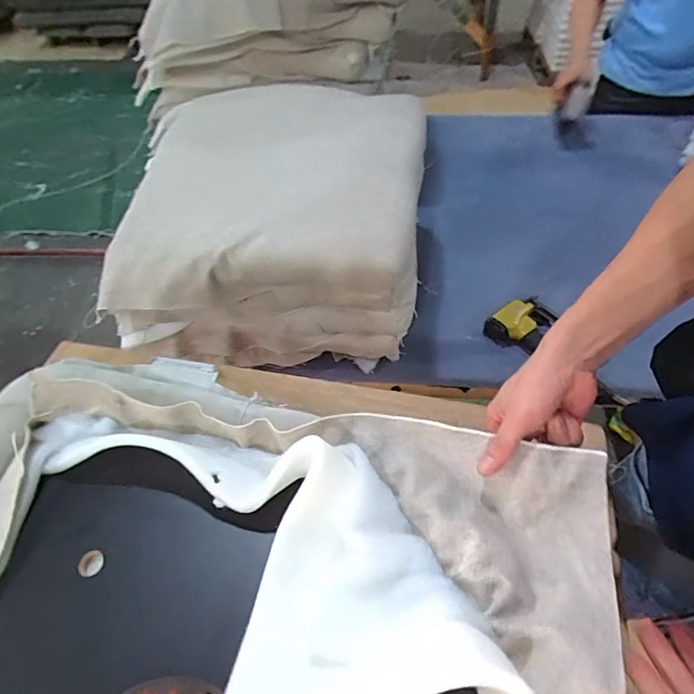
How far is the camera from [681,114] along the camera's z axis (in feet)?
4.438

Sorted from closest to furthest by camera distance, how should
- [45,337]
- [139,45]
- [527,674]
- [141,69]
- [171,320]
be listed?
[527,674] < [171,320] < [139,45] < [141,69] < [45,337]

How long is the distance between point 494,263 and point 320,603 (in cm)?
99.1

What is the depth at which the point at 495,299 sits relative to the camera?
3.830 feet

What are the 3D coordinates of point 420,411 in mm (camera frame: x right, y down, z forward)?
(87, 76, 565)

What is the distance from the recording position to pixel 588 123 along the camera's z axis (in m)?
1.369

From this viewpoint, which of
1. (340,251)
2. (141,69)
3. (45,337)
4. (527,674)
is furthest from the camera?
(45,337)

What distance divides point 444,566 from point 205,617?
0.202 m

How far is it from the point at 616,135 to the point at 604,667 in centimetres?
144.0

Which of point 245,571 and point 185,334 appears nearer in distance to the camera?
point 245,571

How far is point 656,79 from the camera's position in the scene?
1.352 meters

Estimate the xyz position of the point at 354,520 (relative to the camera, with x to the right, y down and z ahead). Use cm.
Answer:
(0.6, 13.9, 38.5)

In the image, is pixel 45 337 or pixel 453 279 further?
pixel 45 337

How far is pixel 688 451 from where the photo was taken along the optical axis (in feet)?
1.330

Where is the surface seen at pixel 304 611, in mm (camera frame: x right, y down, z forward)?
(-31, 190, 345)

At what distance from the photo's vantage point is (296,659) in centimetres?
32.2

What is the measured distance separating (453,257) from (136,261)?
2.383 ft

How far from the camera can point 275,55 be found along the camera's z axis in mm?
1027

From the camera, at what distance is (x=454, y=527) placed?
386 millimetres

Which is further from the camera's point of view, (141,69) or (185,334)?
(141,69)

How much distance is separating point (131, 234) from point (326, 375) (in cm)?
42.4

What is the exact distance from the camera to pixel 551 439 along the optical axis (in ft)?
1.394

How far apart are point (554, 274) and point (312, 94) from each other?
691 millimetres
